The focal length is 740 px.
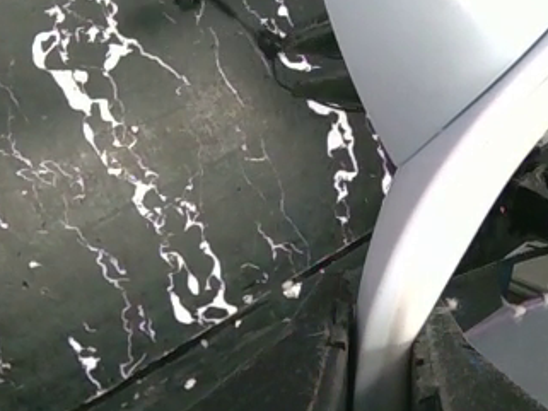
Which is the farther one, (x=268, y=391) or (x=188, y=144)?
(x=188, y=144)

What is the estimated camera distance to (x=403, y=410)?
10.6 cm

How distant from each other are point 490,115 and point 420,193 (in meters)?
0.01

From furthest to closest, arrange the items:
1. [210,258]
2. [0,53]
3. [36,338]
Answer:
1. [210,258]
2. [36,338]
3. [0,53]

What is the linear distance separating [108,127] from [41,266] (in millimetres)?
91

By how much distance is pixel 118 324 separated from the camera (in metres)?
0.49

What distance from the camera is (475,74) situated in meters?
0.10

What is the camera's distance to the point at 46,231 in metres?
0.46

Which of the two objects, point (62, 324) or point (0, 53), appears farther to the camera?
point (62, 324)

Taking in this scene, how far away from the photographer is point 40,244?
18.00 inches

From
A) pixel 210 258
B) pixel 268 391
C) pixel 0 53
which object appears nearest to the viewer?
pixel 268 391

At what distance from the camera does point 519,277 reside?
25.30 inches

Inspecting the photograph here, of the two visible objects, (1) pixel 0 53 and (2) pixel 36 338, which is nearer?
(1) pixel 0 53

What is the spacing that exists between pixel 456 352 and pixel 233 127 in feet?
1.33

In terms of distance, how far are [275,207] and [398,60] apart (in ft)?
1.36

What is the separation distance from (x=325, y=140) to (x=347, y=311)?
418 millimetres

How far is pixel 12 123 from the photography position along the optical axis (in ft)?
1.43

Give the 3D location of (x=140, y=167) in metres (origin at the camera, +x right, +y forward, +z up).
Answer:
(-0.079, 0.473, 0.023)

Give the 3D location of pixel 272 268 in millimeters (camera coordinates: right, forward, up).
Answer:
(1, 529, -45)

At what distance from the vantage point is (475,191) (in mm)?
100

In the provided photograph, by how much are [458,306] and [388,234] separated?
1.753ft

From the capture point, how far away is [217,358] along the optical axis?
526 mm

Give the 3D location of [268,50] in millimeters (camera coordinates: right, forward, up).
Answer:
(-2, 491, 102)
